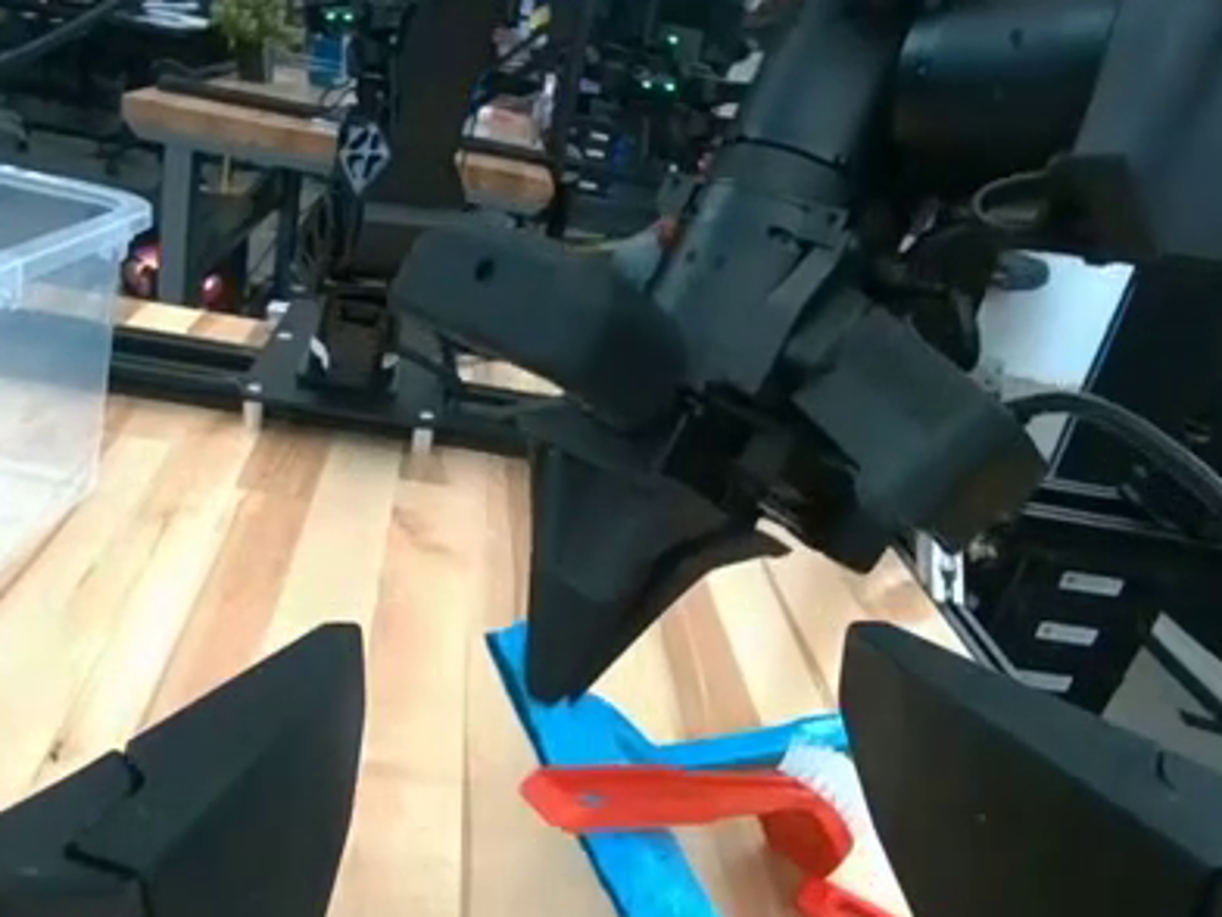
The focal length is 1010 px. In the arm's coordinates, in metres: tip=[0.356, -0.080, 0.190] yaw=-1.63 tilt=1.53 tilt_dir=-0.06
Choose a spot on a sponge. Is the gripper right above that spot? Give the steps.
Sponge: at (640, 884)
Where the gripper would land: below the picture
Offset right in the picture ≈ 0.058 m
Offset up in the picture ≈ 0.172 m
Picture right, in the arm's axes = (cos(yaw), sin(yaw)) = (cos(-1.63), sin(-1.63)) = (-0.059, -0.998)
Picture up, in the arm's axes = (-sin(yaw), cos(yaw)) = (0.998, -0.059)
Move = offset right × picture right + offset up × picture up = 0.058 × (-0.059, -0.998) + 0.172 × (0.998, -0.059) = (0.168, -0.068) m
Target = tip + move = (0.356, -0.080) + (0.168, -0.068) = (0.524, -0.148) m
Length of the move = √(0.168² + (-0.068)²) = 0.181 m
Lined up (within 0.02 m)? 0.181 ≥ 0.02, so no
